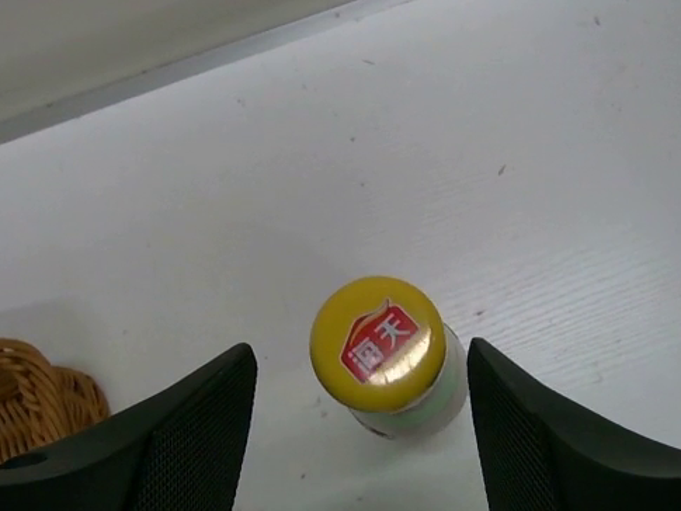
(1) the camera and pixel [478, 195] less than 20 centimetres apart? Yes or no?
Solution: No
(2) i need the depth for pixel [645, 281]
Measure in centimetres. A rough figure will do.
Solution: 30 centimetres
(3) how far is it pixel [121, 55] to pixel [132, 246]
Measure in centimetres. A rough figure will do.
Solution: 14 centimetres
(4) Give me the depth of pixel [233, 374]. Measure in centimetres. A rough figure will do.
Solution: 13 centimetres
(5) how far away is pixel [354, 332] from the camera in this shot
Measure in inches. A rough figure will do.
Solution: 5 inches
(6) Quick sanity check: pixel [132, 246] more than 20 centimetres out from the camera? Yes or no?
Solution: Yes
